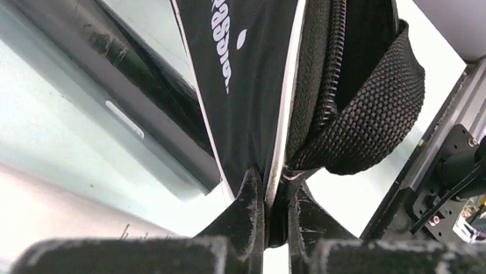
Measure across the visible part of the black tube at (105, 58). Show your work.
Actual span ~ 5.6 cm
Endpoints: (89, 76), (132, 30)
Apparent span = sqrt((132 - 89)**2 + (76 - 30)**2) = 63 px
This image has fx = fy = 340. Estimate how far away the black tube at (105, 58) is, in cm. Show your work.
Distance = focal length * actual span / apparent span = 340 * 5.6 / 63 = 30.2 cm
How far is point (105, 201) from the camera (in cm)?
29.6
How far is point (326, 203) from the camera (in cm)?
39.3
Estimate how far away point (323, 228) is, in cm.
8.4
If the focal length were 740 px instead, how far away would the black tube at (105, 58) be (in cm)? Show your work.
Distance = focal length * actual span / apparent span = 740 * 5.6 / 63 = 65.8 cm
